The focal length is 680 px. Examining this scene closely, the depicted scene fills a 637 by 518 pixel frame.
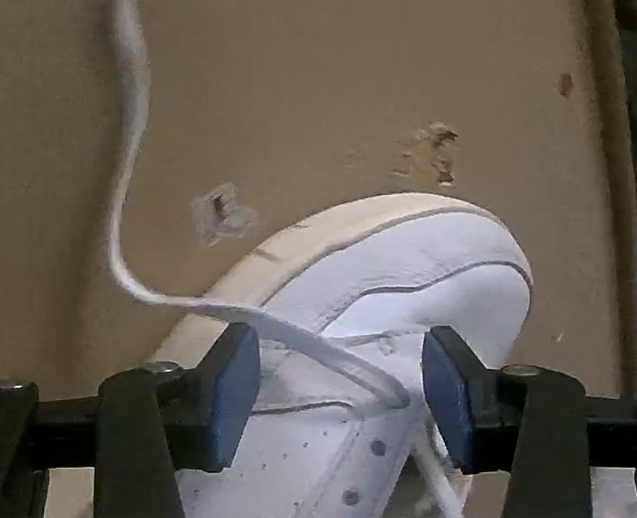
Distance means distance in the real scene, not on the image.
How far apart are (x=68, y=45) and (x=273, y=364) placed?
0.091 meters

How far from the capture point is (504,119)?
0.904 feet

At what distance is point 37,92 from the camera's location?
15.1 centimetres

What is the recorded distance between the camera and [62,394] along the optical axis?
17.6cm

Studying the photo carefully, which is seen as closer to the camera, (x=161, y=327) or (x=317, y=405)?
(x=317, y=405)

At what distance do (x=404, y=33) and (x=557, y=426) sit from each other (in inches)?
6.73

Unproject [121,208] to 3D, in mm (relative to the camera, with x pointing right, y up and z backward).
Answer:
(-51, 12, -171)

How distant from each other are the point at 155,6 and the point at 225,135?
4.2cm

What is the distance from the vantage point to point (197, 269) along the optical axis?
19.6 cm

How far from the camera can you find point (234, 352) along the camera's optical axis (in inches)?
4.79

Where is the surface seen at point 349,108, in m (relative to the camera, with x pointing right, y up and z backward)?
(0.010, 0.048, -0.218)

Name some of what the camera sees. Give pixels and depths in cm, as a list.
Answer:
- white shoe (374, 303): 17.9 cm

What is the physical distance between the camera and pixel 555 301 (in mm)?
344

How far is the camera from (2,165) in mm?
150

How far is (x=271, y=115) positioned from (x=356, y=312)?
6.4cm

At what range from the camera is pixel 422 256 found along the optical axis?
185mm

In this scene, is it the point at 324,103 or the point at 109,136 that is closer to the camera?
the point at 109,136

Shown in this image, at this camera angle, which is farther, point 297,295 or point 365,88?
point 365,88
